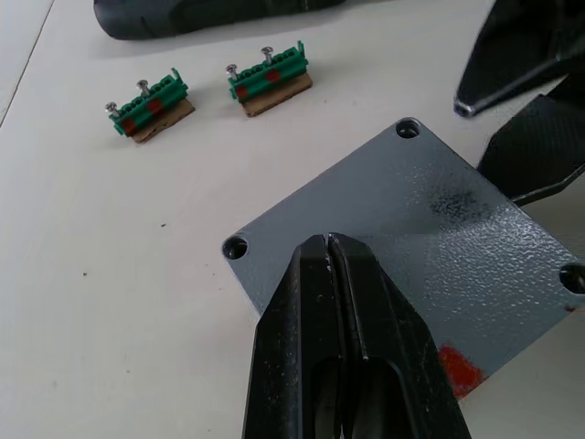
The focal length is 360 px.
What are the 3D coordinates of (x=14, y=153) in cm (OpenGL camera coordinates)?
(-18.1, 4.3, -22.8)

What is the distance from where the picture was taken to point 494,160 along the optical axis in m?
0.122

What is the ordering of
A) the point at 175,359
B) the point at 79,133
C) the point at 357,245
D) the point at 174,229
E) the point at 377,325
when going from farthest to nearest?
the point at 79,133 → the point at 174,229 → the point at 175,359 → the point at 357,245 → the point at 377,325

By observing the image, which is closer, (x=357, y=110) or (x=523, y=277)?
(x=523, y=277)

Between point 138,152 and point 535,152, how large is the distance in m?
0.199

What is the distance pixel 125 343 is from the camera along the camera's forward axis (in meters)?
0.164

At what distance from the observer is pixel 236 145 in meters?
0.206

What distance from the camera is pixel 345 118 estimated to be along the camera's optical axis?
20.3 centimetres

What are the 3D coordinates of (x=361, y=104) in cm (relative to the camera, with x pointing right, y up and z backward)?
(3.9, 6.6, -20.6)

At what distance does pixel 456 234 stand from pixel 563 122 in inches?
2.30

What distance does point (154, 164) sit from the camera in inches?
8.21

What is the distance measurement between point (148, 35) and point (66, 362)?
21.4 centimetres

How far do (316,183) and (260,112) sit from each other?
10.9cm

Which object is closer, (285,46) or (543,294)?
(543,294)

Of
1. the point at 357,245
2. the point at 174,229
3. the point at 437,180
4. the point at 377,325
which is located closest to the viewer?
the point at 377,325

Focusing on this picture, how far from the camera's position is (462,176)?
11.2cm

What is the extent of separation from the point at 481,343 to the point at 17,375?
0.196 m

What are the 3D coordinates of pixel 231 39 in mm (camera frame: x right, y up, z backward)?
(-43, 124, -247)

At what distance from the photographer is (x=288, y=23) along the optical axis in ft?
0.806

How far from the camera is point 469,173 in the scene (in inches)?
4.39

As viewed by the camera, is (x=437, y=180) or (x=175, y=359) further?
(x=175, y=359)

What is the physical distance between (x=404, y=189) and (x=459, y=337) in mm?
46

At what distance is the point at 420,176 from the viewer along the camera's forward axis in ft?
0.378
